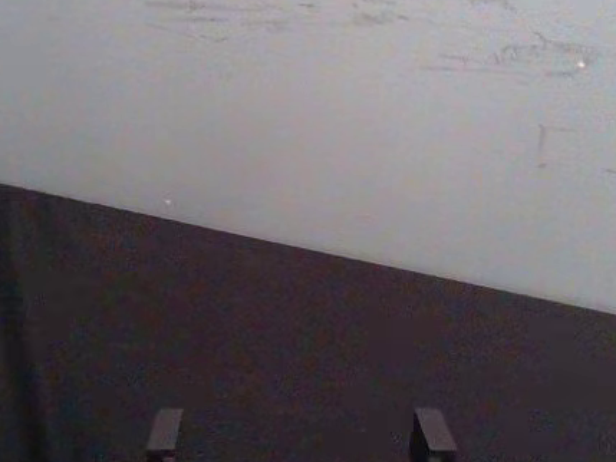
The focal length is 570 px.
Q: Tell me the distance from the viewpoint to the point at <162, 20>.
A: From the lens, the point at <162, 20> is about 37.7 cm away.
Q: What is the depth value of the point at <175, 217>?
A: From the viewpoint of this photo, the point at <175, 217> is 44.7 cm away.
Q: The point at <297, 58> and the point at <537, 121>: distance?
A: The 3D distance between the point at <297, 58> and the point at <537, 121> comes to 15.1 cm.
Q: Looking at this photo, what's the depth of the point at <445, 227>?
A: The point at <445, 227> lies at roughly 39.0 cm from the camera.
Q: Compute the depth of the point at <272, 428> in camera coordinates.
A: Looking through the camera, the point at <272, 428> is about 26.6 cm away.
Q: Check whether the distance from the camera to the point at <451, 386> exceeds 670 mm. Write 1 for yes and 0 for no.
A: 0
